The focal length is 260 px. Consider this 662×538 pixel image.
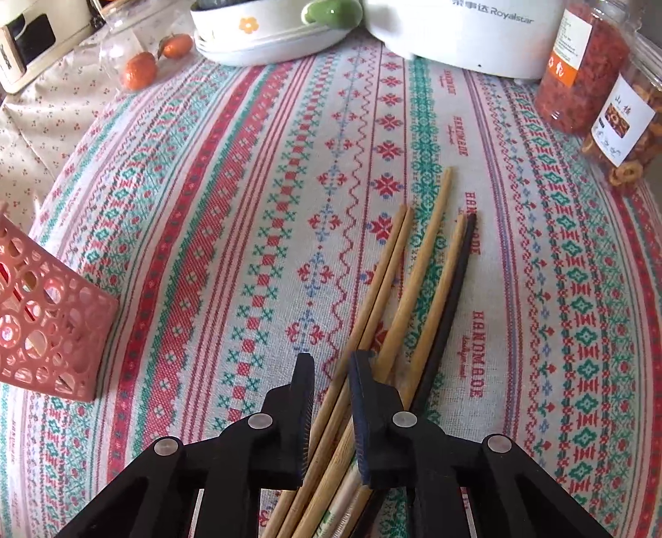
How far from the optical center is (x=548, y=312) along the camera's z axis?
13.0 cm

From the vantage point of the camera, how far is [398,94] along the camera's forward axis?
0.665 ft

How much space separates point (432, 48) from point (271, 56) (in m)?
0.144

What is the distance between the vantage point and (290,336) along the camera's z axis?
13.9cm

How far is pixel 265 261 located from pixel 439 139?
0.137 metres

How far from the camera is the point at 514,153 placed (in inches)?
6.76

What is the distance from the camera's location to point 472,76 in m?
0.212

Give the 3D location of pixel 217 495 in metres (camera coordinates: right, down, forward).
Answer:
(-0.025, 0.047, 0.050)

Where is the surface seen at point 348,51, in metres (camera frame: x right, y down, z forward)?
(0.016, -0.223, 0.239)

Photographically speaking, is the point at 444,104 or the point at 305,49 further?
the point at 305,49

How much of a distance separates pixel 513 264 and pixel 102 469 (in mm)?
261

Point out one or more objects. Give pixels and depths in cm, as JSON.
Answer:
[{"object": "patterned tablecloth", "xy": [257, 231], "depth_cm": 16.3}]

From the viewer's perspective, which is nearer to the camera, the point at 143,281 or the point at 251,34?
the point at 143,281

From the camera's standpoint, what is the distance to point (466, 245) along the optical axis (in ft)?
0.486

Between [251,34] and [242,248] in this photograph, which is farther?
[251,34]

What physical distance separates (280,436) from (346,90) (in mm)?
236

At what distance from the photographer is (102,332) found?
0.468ft

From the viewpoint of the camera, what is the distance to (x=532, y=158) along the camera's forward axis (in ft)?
0.558
